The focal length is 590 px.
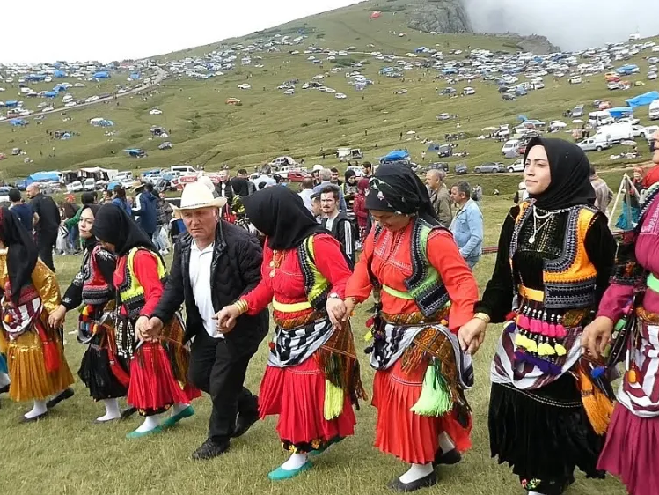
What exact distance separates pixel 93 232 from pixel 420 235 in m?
2.85

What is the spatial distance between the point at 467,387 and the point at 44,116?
3404 inches

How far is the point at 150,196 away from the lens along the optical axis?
12649 mm

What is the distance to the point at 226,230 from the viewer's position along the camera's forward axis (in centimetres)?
423

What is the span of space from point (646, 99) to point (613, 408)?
49.7 m

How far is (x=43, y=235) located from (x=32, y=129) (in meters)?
68.1

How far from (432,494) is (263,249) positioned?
189 centimetres

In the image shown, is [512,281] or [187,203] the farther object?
[187,203]

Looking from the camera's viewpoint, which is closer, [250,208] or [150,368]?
[250,208]

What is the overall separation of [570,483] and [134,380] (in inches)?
131

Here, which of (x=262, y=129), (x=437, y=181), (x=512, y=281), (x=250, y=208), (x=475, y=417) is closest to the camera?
(x=512, y=281)

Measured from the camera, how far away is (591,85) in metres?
62.2

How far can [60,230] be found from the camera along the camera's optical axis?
16298 millimetres

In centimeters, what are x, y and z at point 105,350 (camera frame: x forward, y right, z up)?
(505, -194, -88)

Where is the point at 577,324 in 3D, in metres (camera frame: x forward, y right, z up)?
(2.87, 1.18, -0.37)

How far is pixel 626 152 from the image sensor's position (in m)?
29.3

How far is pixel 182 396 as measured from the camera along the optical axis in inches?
194

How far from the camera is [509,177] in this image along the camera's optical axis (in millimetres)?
28230

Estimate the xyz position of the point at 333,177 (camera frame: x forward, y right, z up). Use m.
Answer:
(14.09, 0.10, 1.66)

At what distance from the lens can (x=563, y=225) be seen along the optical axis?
2.84 m

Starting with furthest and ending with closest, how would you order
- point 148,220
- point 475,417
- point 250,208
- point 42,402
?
point 148,220
point 42,402
point 475,417
point 250,208

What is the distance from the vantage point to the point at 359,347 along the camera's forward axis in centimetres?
700

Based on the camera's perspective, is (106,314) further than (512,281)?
Yes
